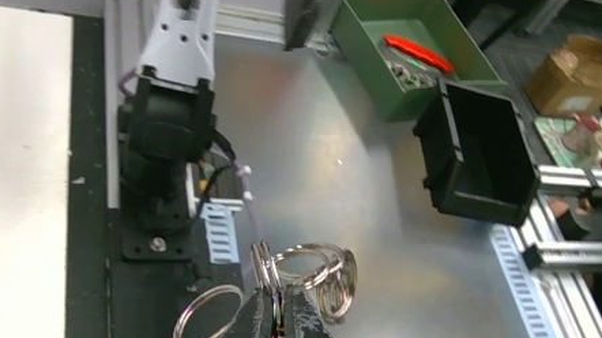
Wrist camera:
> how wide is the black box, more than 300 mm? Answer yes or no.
no
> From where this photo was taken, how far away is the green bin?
roughly 809 mm
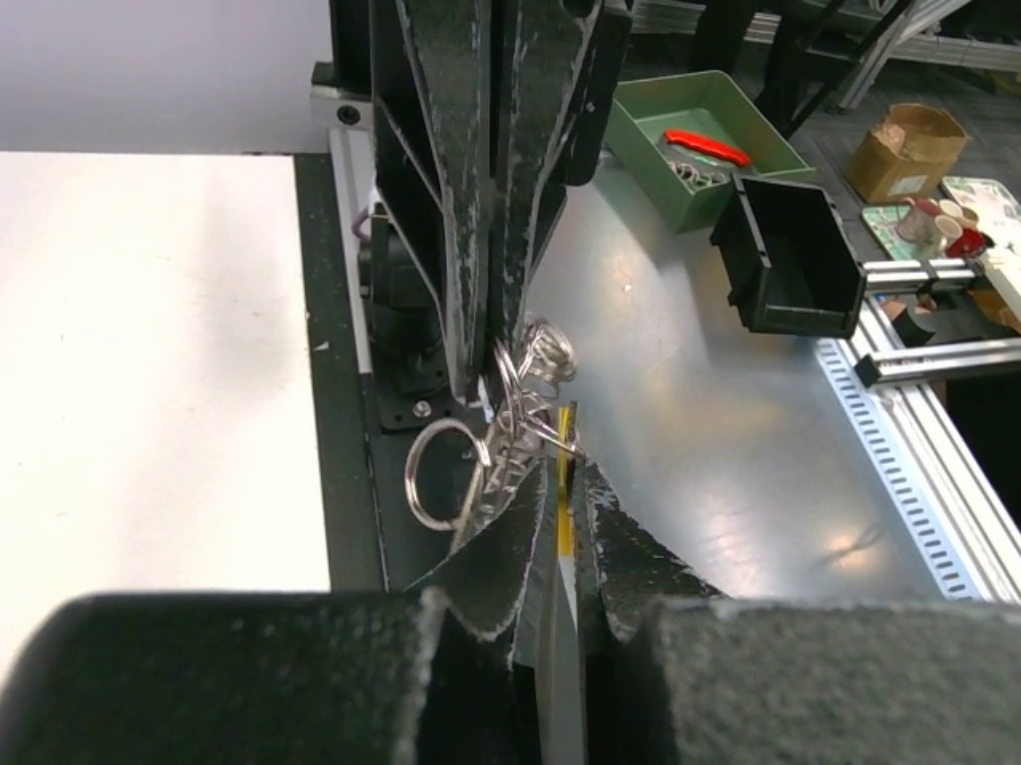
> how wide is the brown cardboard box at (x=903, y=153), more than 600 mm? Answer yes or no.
no
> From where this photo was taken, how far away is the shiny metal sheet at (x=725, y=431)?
roughly 649 mm
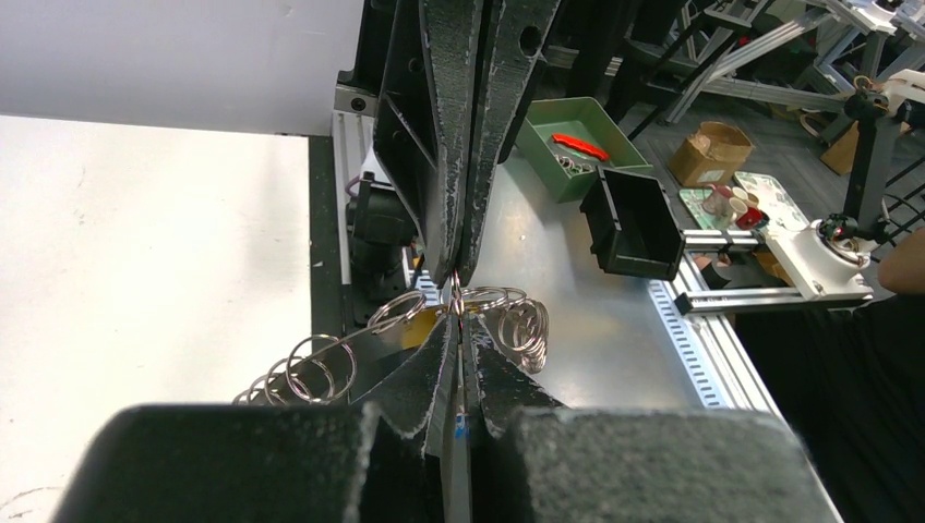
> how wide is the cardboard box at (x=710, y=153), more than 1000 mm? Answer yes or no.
no
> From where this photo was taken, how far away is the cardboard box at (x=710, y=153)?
roughly 2258 mm
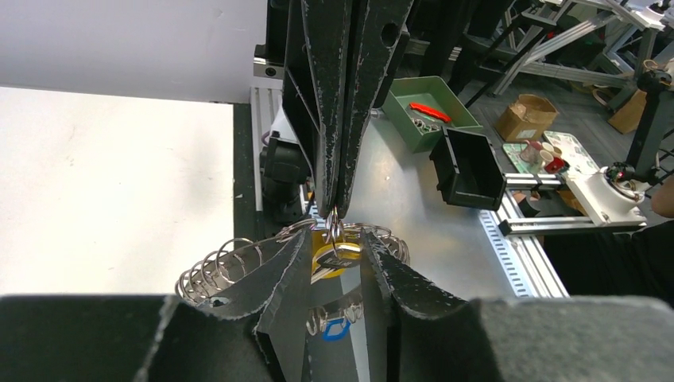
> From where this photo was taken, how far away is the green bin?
roughly 809 mm
